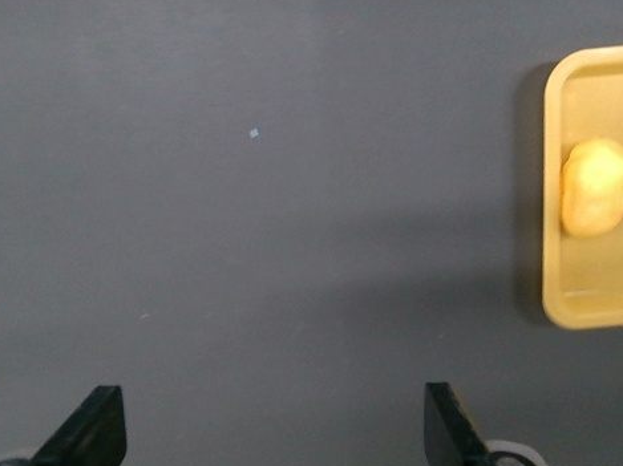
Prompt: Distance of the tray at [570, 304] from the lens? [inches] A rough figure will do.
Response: Maybe 20 inches.

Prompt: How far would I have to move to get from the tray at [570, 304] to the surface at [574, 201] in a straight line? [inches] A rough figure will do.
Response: Just about 5 inches.

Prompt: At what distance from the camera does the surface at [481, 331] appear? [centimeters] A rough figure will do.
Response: Roughly 54 centimeters.

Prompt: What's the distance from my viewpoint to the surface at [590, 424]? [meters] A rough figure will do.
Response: It's roughly 0.57 meters from the lens.

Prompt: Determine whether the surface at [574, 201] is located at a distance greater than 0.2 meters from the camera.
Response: yes

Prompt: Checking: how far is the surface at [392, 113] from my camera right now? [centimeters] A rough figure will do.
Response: 48 centimeters, roughly.

